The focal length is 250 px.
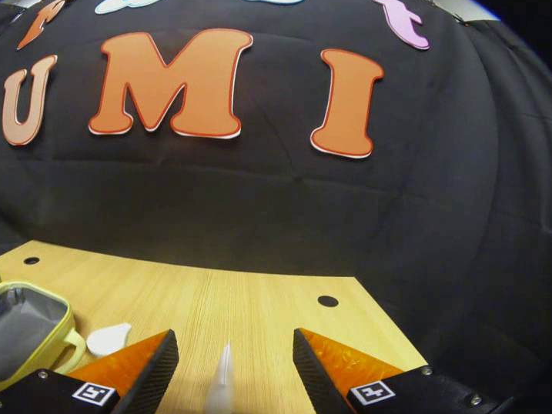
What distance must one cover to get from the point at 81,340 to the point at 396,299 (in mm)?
860

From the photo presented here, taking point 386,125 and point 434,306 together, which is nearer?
point 386,125

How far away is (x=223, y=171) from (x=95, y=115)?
34.4 centimetres

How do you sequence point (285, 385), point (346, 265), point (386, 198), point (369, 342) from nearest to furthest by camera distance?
point (285, 385) < point (369, 342) < point (386, 198) < point (346, 265)

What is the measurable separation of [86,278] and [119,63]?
0.584m

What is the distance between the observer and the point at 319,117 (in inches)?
19.32

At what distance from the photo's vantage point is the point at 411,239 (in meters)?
0.651

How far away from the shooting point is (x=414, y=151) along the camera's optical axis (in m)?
0.546

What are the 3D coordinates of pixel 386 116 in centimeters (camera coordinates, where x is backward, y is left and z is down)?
(-50.5, -26.9, -24.2)

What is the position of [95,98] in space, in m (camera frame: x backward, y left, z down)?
(-0.397, 0.388, -0.298)

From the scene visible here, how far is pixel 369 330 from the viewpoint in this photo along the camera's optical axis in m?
0.443

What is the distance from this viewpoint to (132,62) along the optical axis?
0.381 metres

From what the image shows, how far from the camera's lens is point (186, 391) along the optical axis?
9.30 inches

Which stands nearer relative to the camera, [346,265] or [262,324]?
[262,324]

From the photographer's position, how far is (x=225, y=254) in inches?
23.57

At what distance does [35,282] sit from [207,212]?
491 millimetres

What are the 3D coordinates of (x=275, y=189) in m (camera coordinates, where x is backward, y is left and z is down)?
(-0.544, 0.001, -0.043)

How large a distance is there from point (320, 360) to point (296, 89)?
51.2cm

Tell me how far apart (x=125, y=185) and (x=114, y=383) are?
1.757 ft

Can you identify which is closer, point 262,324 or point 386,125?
point 262,324

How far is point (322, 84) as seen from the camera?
463 mm

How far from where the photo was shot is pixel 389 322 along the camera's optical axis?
47.2 cm

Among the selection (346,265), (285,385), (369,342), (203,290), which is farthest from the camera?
(346,265)
